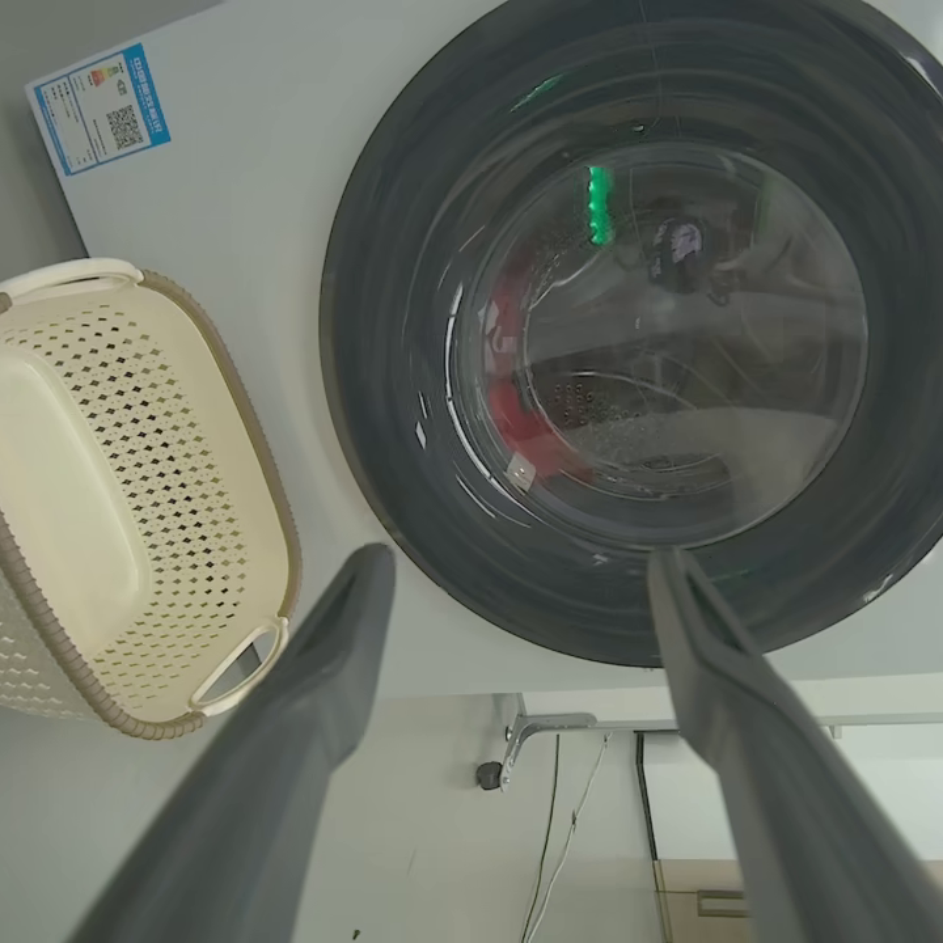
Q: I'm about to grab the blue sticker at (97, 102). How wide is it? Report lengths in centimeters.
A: 6.4 cm
